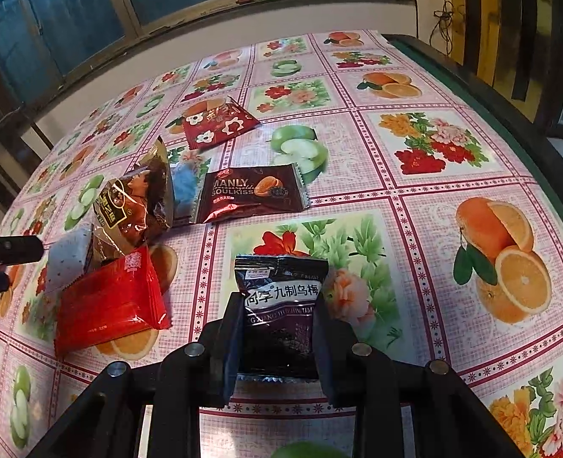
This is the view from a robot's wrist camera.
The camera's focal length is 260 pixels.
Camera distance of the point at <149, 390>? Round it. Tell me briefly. 6 cm or so.
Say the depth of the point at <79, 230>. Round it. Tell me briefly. Roughly 18 cm.
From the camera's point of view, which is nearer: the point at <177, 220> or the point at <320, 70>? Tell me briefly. The point at <177, 220> sits closer.
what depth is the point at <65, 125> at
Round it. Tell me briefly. 116 cm from the camera.
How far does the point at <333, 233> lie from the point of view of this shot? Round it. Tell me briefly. The point at <333, 233> sits about 15 cm away.
